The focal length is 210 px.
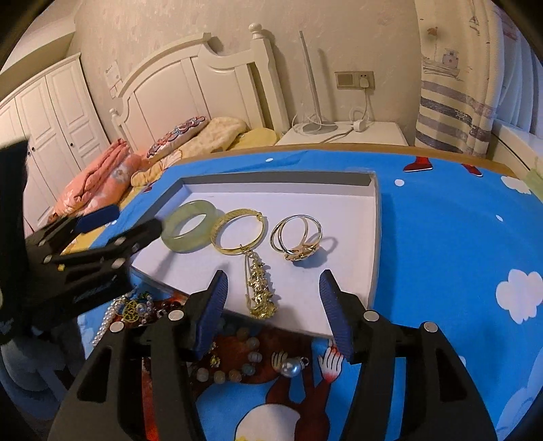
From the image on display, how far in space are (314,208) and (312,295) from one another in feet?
0.339

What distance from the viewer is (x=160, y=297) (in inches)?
7.26

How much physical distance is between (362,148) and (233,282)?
27.9 cm

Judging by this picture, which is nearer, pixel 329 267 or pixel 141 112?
pixel 329 267

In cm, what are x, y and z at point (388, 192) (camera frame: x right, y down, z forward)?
(13.5, -3.7, 21.7)

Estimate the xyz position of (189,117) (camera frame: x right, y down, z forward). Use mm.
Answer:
(-521, -666, 1106)

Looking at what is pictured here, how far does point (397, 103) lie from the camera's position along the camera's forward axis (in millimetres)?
699

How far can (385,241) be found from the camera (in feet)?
0.566

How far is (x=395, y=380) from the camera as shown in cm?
8.9

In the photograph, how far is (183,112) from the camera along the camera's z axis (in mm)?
1087

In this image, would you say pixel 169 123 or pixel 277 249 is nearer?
pixel 277 249

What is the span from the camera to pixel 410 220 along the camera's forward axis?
18.0cm

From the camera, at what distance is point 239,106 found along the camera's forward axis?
37.86 inches

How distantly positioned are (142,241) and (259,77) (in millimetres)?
1000

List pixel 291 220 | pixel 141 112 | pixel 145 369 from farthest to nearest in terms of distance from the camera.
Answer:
pixel 141 112 > pixel 291 220 > pixel 145 369

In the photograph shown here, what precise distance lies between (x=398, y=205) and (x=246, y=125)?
101.0 centimetres

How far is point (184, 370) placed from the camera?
5.0 centimetres

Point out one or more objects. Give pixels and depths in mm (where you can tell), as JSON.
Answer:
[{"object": "gold bangle", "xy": [219, 226]}, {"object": "cloth", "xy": [441, 237], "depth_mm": 153}, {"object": "white tray", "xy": [346, 237], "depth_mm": 185}, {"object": "white nightstand", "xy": [343, 134], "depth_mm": 724}, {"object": "green jade bangle", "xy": [180, 239]}, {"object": "gold pendant chain", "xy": [260, 288]}]
